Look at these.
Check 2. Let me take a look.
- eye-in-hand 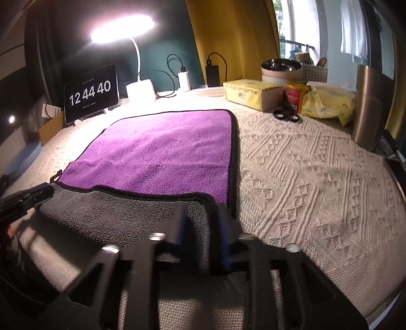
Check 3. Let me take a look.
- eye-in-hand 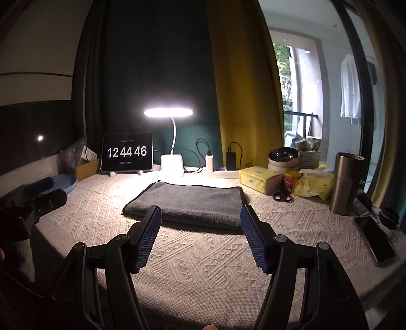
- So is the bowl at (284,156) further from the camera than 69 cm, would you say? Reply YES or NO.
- NO.
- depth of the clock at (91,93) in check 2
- ~42.9 cm.
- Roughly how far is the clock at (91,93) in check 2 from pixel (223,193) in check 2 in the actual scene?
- ~59.2 cm.
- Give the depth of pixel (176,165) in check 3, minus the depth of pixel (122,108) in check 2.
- 17.6 cm.
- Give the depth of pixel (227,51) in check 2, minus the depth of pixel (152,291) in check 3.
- 22.8 cm.
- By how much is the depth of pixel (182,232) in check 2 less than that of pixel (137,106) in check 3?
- 57.0 cm.
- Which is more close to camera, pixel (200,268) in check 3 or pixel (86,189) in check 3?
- Pixel (200,268) in check 3.
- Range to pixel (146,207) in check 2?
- ~13.7 cm.
